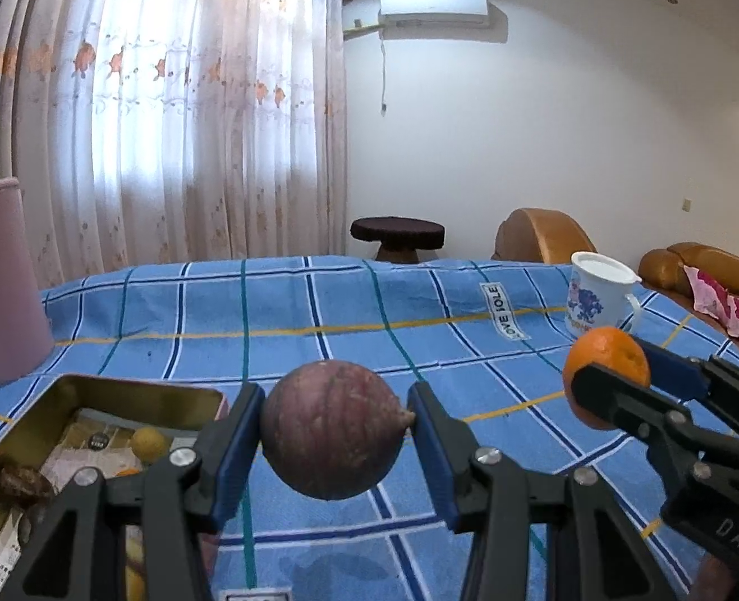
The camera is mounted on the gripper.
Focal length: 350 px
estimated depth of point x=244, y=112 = 134 cm
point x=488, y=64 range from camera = 197 cm
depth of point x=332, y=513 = 17 cm
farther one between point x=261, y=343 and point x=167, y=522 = point x=261, y=343
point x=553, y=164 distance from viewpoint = 211 cm
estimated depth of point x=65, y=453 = 16 cm
